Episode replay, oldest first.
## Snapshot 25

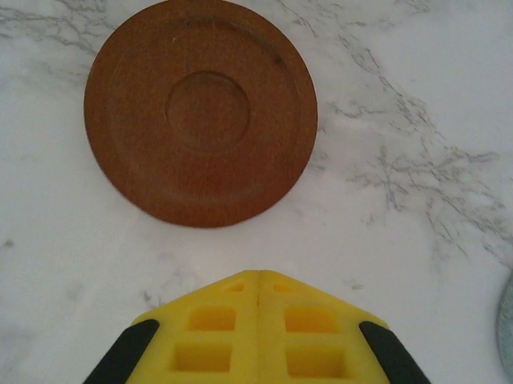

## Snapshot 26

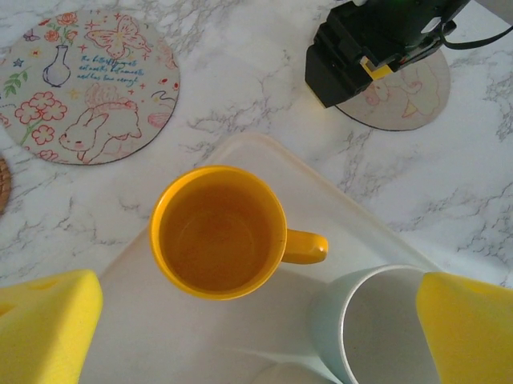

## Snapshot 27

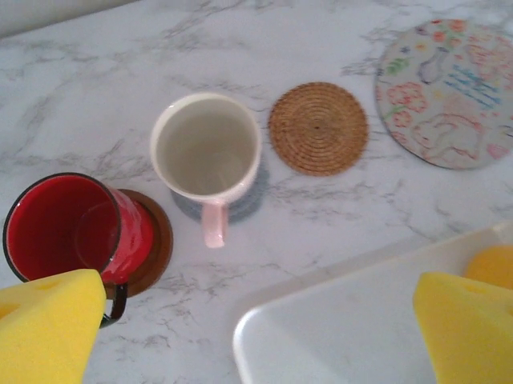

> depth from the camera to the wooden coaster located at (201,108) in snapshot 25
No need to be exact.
The distance between the camera and the wooden coaster located at (201,108) in snapshot 25 comes out to 15 cm.
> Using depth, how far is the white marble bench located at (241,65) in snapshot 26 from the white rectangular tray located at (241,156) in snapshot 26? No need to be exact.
The Euclidean distance from the white marble bench located at (241,65) in snapshot 26 to the white rectangular tray located at (241,156) in snapshot 26 measures 11 cm.
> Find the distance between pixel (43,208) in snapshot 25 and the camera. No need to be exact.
The range from the camera to pixel (43,208) in snapshot 25 is 14 cm.
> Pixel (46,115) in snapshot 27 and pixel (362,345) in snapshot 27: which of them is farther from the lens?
Between pixel (362,345) in snapshot 27 and pixel (46,115) in snapshot 27, the one that lies farther from the camera is pixel (46,115) in snapshot 27.
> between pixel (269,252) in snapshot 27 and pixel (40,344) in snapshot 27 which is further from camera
Between pixel (269,252) in snapshot 27 and pixel (40,344) in snapshot 27, the object deeper in the scene is pixel (269,252) in snapshot 27.
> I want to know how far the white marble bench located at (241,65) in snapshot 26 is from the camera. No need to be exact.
The camera depth at the white marble bench located at (241,65) in snapshot 26 is 35 cm.
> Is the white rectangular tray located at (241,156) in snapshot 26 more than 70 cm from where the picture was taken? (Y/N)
N
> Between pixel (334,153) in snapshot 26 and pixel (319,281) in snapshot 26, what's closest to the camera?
Between pixel (319,281) in snapshot 26 and pixel (334,153) in snapshot 26, the nearer to the camera turns out to be pixel (319,281) in snapshot 26.
